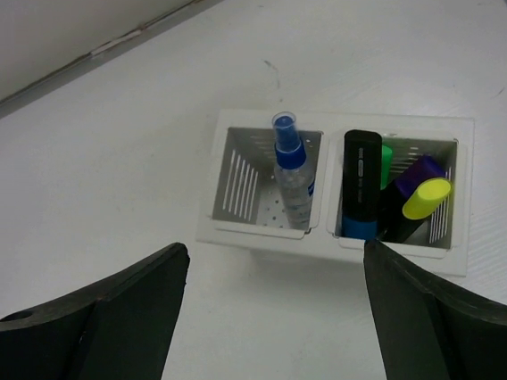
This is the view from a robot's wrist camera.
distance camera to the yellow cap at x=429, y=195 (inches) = 9
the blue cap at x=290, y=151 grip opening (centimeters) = 2
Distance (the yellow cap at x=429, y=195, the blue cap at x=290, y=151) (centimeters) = 10
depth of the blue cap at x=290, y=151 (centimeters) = 26
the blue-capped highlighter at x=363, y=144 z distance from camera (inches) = 9
